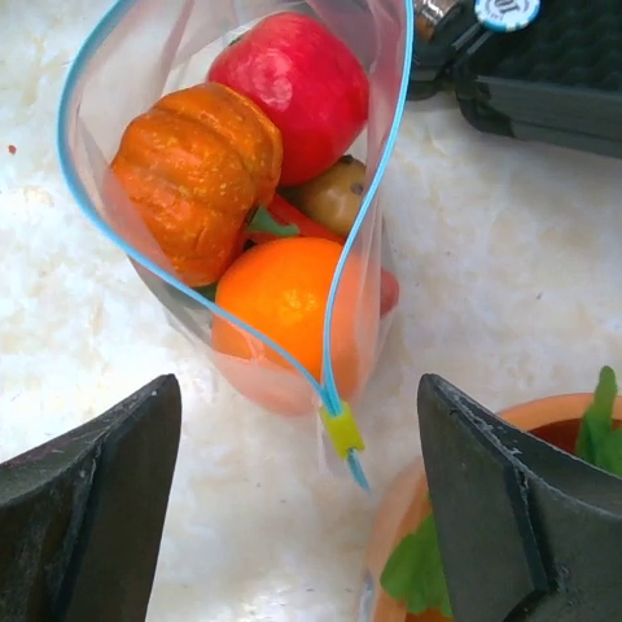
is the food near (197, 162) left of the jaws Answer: Yes.
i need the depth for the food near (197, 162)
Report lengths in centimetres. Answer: 19.3 centimetres.
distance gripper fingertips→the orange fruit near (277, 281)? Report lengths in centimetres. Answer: 6.8 centimetres.
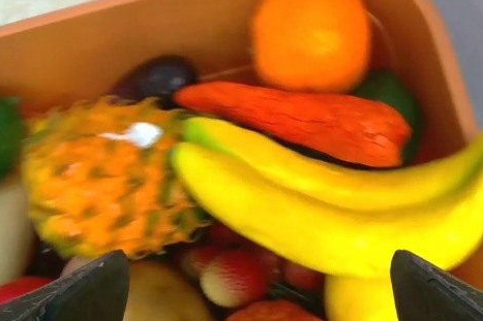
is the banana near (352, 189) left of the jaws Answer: No.
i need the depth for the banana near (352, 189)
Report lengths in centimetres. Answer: 23.7 centimetres.
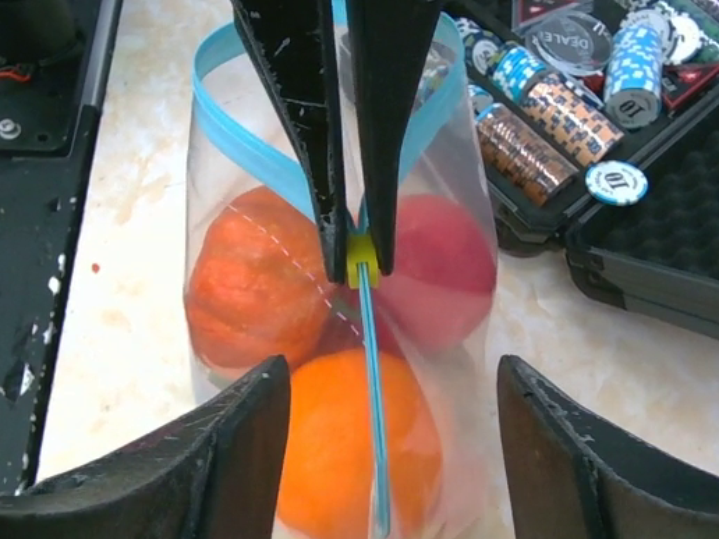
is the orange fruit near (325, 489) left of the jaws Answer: Yes.
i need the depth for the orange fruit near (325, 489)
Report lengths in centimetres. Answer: 18.5 centimetres.
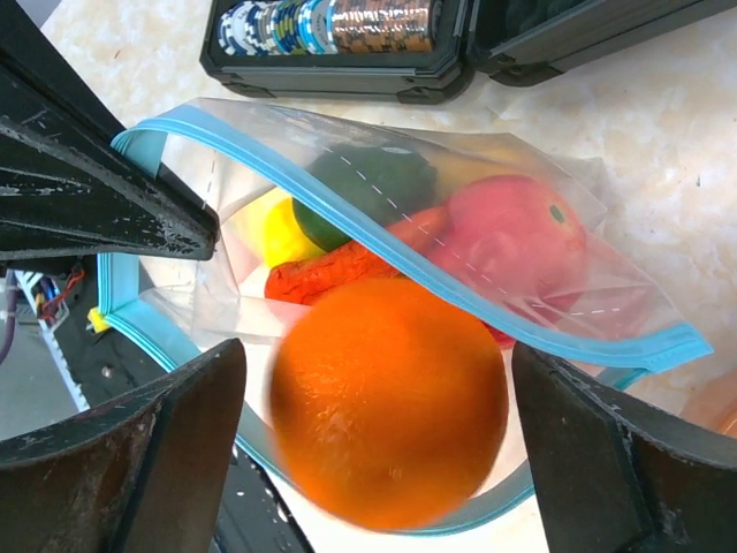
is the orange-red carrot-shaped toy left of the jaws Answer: Yes.
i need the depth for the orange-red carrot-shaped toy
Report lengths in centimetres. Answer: 25.2 centimetres.
